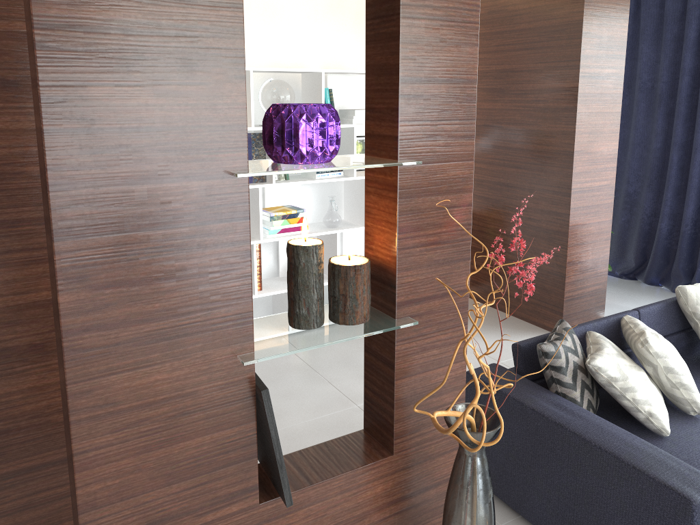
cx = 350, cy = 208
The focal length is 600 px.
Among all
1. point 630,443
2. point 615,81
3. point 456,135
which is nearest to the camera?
point 456,135

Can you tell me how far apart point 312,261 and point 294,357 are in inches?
117

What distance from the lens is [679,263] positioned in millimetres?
5068

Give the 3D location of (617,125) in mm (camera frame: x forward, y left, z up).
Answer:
(4156, -1842, 573)

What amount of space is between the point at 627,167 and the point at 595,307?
169 cm

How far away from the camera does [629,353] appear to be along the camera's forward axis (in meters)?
2.91

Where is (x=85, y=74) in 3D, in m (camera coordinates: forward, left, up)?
(0.78, 0.34, 0.17)

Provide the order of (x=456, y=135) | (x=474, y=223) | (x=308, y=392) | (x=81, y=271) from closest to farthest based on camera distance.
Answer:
(x=81, y=271), (x=456, y=135), (x=308, y=392), (x=474, y=223)

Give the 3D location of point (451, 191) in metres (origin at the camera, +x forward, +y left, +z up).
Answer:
(1.12, -0.19, 0.03)

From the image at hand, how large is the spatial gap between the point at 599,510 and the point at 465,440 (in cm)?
209

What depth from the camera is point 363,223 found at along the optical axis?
427 cm

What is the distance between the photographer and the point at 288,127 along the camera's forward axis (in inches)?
38.0

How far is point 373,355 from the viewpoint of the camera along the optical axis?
46.6 inches

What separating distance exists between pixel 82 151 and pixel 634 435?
6.69 ft

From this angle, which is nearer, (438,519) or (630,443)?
(438,519)

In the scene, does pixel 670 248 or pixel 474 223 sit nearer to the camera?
pixel 474 223

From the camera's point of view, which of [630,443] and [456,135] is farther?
[630,443]

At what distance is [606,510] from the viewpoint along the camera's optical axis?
2017 mm

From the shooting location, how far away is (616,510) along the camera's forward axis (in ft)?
6.50

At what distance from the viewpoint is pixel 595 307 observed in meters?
4.36

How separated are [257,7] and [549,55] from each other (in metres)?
1.97

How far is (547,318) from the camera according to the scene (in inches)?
170

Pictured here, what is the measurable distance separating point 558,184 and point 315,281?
3.42 m
